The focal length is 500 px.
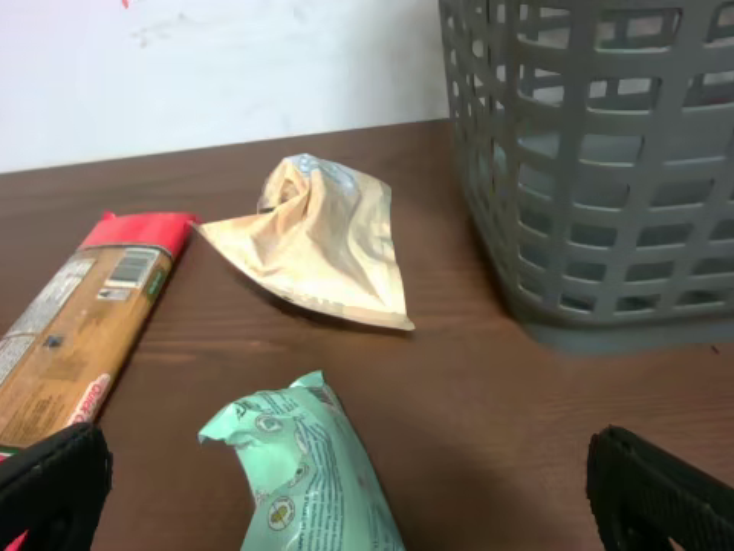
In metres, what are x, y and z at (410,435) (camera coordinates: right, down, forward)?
(0.024, 0.088, 0.275)

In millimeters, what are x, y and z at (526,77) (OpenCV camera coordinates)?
(71, -88, 224)

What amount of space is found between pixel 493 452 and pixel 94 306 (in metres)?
0.279

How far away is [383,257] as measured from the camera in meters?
0.392

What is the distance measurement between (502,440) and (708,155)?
0.543 ft

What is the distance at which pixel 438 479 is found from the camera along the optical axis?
25.3 centimetres

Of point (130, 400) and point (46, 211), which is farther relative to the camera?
point (46, 211)

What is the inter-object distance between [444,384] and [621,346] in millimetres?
111

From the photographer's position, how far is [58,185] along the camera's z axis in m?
0.562

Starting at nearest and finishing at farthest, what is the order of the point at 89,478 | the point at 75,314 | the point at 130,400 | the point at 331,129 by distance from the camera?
the point at 89,478 → the point at 130,400 → the point at 75,314 → the point at 331,129

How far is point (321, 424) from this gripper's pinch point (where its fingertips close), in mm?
142

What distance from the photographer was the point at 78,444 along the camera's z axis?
8.5 cm

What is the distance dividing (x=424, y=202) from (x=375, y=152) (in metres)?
0.121

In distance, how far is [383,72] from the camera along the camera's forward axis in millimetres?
573

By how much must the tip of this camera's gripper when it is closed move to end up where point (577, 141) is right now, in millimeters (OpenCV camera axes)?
(91, -89, 112)

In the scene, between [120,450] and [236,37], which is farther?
[236,37]

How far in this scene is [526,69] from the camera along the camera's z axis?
22.4 cm

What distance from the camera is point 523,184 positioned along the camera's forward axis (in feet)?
0.856

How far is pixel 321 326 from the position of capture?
34.6 cm

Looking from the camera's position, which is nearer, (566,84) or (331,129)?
(566,84)

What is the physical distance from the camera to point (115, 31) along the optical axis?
1.712ft

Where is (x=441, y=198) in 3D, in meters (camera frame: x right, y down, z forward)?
(0.069, -0.072, 0.468)

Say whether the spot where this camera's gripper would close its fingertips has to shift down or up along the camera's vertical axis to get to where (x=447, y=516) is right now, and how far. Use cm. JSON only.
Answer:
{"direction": "down", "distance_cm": 8.1}

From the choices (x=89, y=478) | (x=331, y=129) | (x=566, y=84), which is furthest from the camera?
(x=331, y=129)

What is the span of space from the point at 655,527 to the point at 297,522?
0.148 meters

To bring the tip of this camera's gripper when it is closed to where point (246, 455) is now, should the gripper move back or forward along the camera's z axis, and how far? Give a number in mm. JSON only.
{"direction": "forward", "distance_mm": 139}

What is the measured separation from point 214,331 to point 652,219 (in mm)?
276
